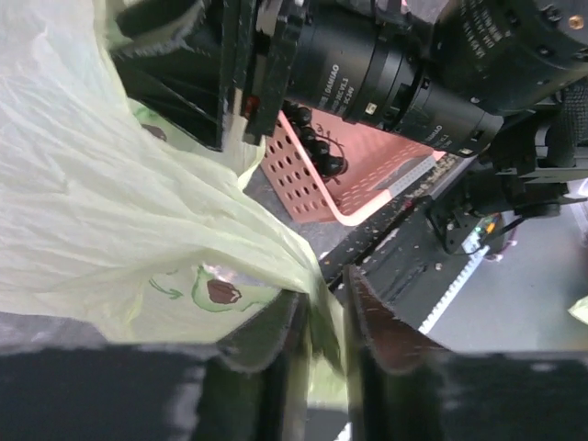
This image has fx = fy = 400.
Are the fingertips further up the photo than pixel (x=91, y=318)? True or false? true
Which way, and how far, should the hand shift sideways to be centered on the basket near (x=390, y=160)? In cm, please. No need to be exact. right: 7 centimeters
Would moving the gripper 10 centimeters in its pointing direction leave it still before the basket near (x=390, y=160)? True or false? true
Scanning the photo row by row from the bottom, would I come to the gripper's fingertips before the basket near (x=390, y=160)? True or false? true
